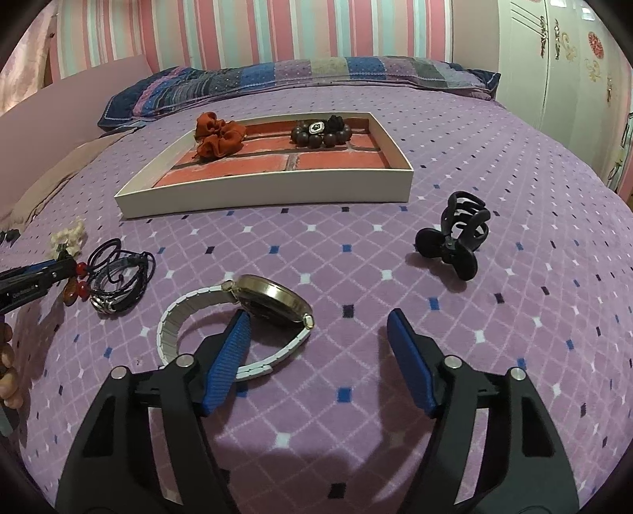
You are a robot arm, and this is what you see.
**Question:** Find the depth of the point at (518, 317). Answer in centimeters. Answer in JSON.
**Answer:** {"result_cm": 11.6}

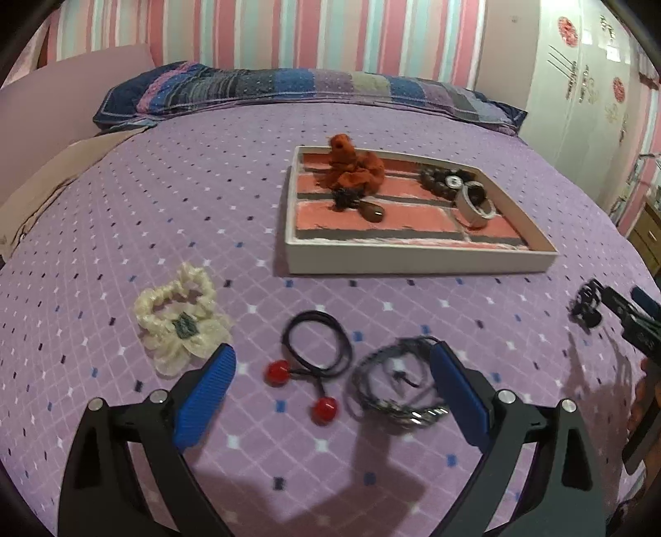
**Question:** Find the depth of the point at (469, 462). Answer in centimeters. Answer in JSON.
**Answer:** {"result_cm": 11.1}

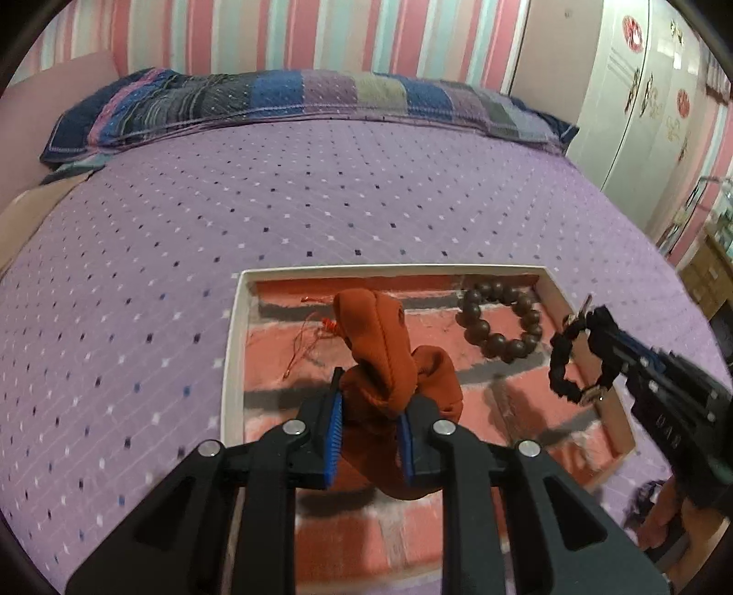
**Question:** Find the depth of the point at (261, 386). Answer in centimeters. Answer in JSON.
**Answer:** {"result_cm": 19.5}

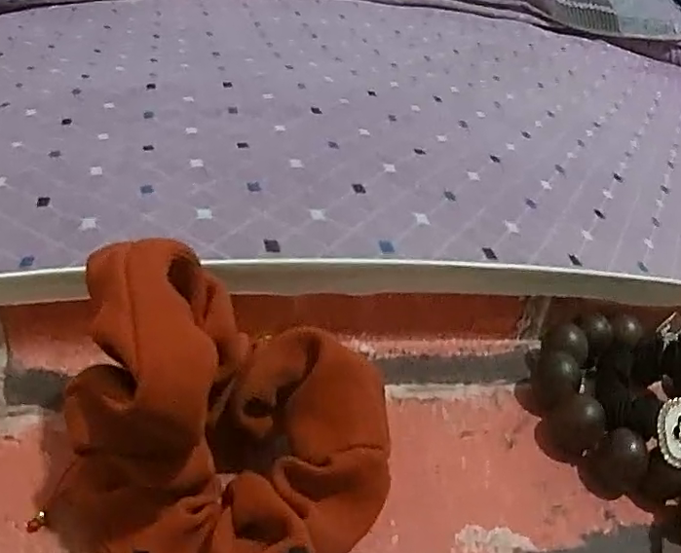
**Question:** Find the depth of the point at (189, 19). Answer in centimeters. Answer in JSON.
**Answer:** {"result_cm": 61.2}

